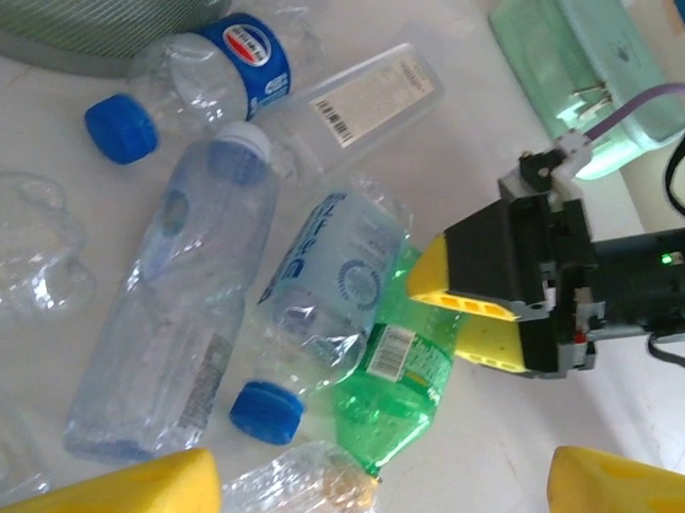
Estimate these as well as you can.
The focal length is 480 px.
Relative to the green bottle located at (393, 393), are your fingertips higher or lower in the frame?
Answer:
Lower.
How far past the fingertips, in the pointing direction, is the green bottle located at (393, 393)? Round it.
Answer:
0.14 m.
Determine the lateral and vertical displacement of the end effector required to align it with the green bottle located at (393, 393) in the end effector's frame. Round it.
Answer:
Right by 0.01 m, down by 0.09 m.
